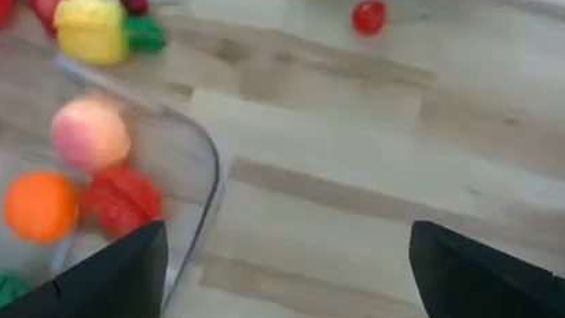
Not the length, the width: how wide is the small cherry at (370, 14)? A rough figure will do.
The small cherry at (370, 14): about 3 centimeters.

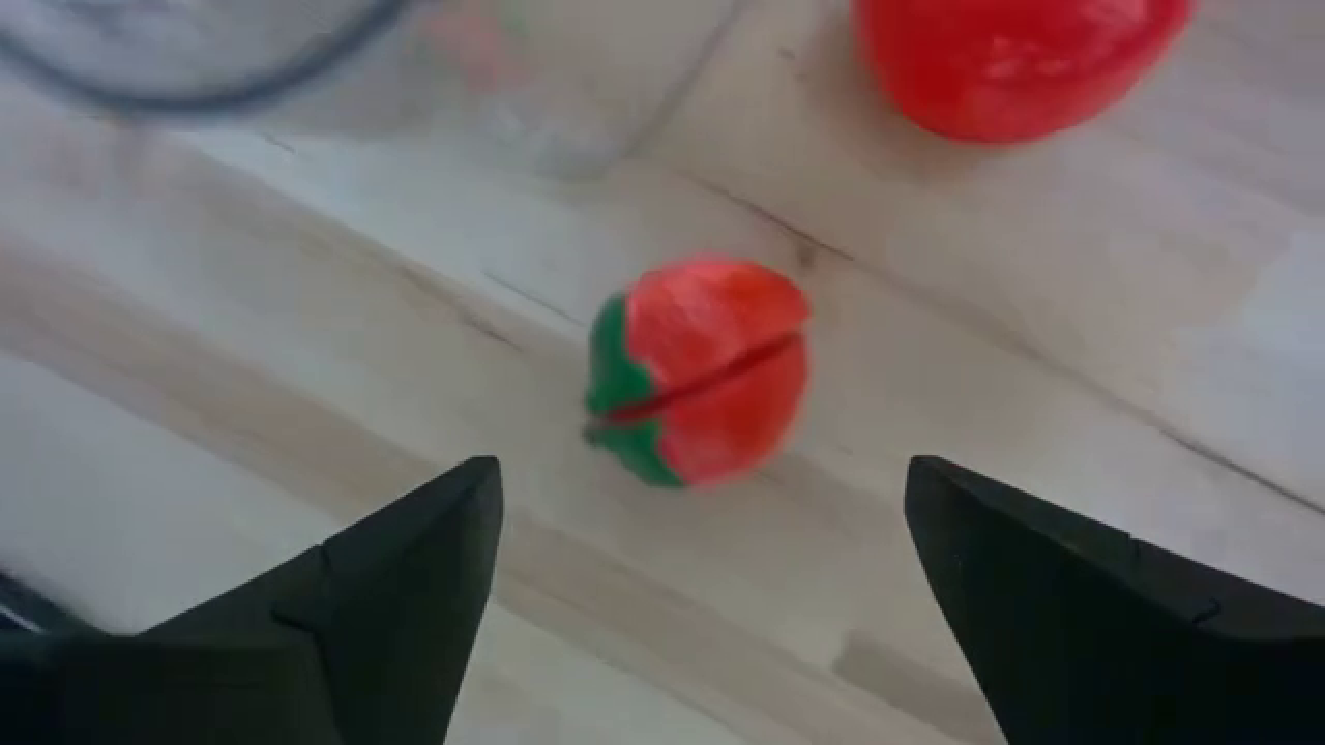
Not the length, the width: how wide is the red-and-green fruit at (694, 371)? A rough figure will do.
The red-and-green fruit at (694, 371): about 4 centimeters.

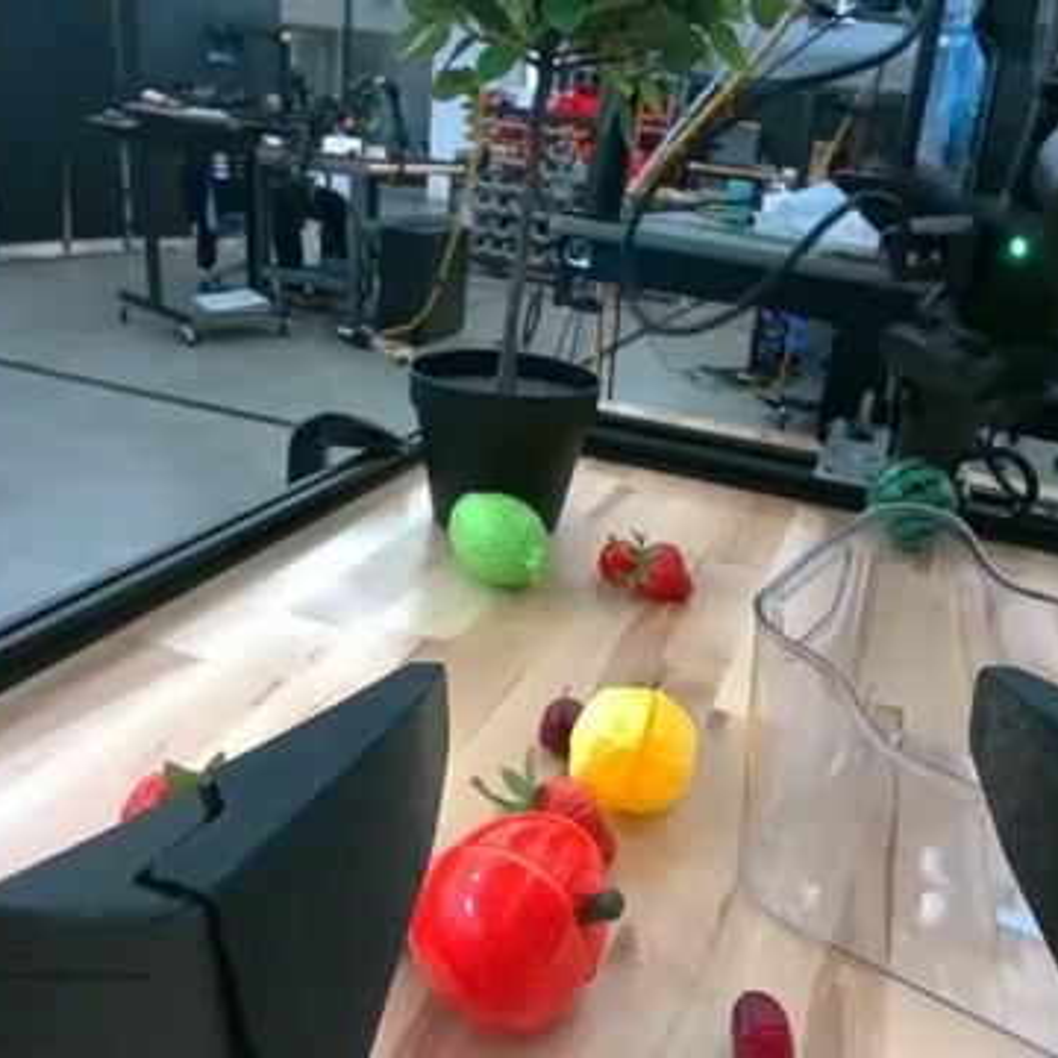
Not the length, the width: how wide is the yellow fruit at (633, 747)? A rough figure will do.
The yellow fruit at (633, 747): about 5 centimeters.

